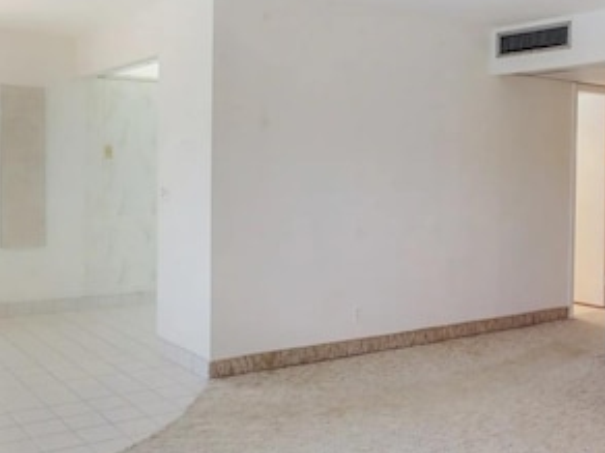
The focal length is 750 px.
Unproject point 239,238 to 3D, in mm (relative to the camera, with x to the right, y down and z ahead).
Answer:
(-424, 81, 4979)

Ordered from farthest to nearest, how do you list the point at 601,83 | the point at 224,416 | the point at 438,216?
the point at 601,83
the point at 438,216
the point at 224,416

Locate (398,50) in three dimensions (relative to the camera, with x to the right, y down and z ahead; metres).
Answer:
(0.72, -1.34, 5.72)

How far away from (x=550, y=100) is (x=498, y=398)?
3188 mm

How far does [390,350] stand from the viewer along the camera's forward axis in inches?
227

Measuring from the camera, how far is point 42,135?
684 cm

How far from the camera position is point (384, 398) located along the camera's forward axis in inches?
181

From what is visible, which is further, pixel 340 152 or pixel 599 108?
pixel 599 108

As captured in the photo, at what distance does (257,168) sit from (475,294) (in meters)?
2.36

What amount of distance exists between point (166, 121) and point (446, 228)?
239cm

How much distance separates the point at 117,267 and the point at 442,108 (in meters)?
3.52

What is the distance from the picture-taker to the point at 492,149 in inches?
251

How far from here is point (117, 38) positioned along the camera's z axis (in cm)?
613

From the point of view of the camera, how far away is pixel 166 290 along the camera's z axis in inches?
214

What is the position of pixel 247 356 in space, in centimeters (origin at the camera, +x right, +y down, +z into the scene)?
(-37, 88, 506)

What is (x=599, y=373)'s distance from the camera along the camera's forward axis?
17.1 feet

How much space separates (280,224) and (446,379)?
1.50m

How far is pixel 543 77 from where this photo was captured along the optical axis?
260 inches

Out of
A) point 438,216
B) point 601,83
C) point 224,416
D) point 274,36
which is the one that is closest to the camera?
point 224,416

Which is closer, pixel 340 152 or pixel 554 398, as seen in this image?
pixel 554 398

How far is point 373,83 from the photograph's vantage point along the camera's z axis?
5598 mm

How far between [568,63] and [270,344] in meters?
3.08

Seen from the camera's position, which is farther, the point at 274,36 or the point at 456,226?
the point at 456,226
